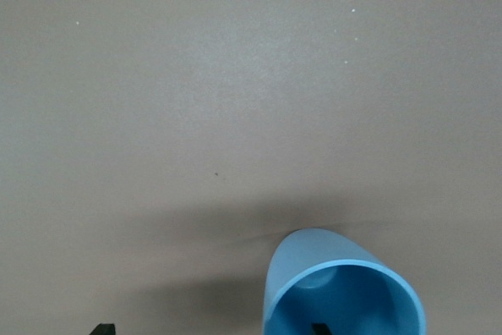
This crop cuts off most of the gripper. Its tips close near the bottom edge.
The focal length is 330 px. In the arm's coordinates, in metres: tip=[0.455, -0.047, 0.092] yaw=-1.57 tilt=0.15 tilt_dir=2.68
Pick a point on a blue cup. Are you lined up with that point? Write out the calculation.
Blue cup: pixel (324, 279)
Spot straight below the gripper: (228, 260)
Gap right in the image ≈ 0.073 m
Gap up in the image ≈ -0.013 m
Image right, in the arm's axes = (cos(yaw), sin(yaw)) = (cos(-1.57), sin(-1.57)) = (0.001, -1.000)
Image up, in the arm's axes = (-sin(yaw), cos(yaw)) = (1.000, 0.001)
Move = gap right × image right + gap up × image up = 0.073 × (0.001, -1.000) + (-0.013) × (1.000, 0.001) = (-0.013, -0.073) m
Goal = tip + move = (0.455, -0.047) + (-0.013, -0.073) = (0.442, -0.120) m
Length of the move = √((-0.013)² + (-0.073)²) = 0.074 m
Lined up (within 0.02 m)? 0.074 ≥ 0.02, so no
